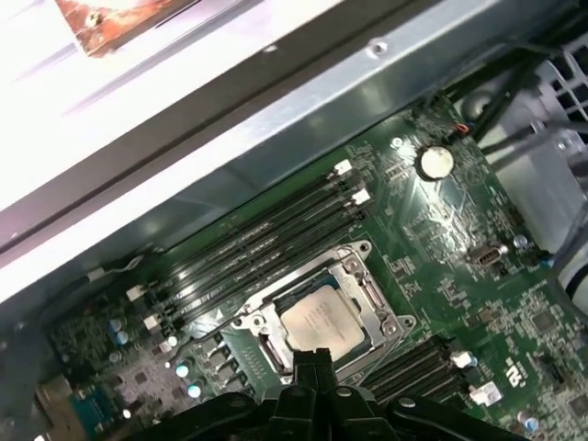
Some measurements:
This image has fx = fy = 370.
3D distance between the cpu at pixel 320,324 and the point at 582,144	0.208 meters
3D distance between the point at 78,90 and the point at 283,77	0.241 meters
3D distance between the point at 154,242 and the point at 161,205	0.143 meters
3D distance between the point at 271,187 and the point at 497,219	0.146 meters
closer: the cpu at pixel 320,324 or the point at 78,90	the cpu at pixel 320,324
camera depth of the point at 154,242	0.221 meters
